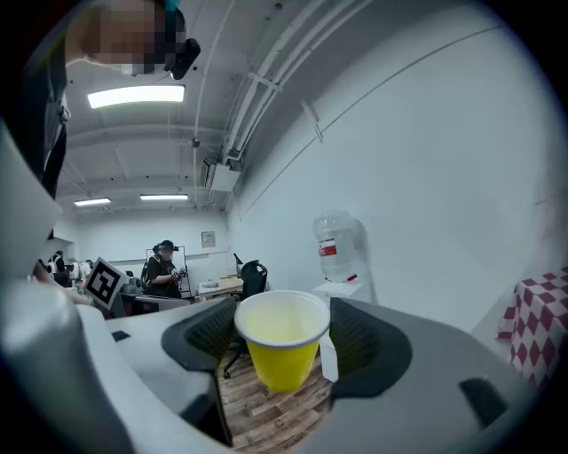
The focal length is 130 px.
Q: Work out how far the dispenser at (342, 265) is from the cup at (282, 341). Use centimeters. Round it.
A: 75 cm
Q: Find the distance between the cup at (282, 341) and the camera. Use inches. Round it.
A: 3 in
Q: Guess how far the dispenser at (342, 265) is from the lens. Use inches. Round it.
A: 28 in
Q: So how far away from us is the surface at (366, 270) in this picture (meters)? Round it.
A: 0.76 m
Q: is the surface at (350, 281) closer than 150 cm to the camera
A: Yes
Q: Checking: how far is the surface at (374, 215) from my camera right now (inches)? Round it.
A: 28 in
